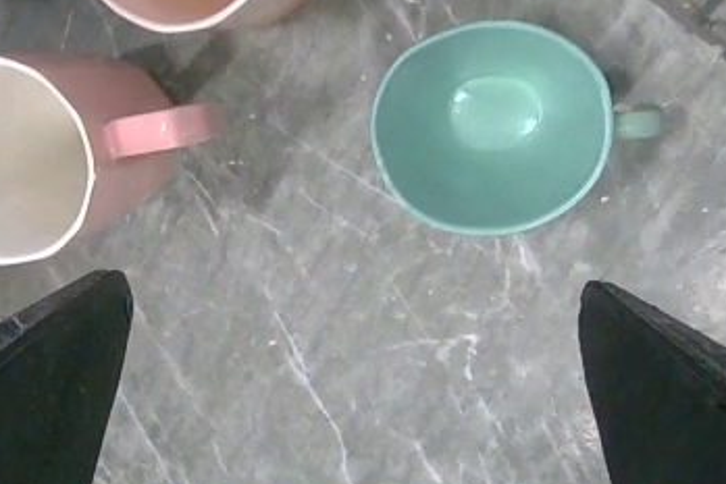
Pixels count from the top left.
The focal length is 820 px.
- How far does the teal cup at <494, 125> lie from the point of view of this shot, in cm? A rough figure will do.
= 38
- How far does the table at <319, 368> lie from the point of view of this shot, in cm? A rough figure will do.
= 43
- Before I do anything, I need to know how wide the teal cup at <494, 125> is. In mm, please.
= 93
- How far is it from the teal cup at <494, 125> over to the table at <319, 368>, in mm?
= 156
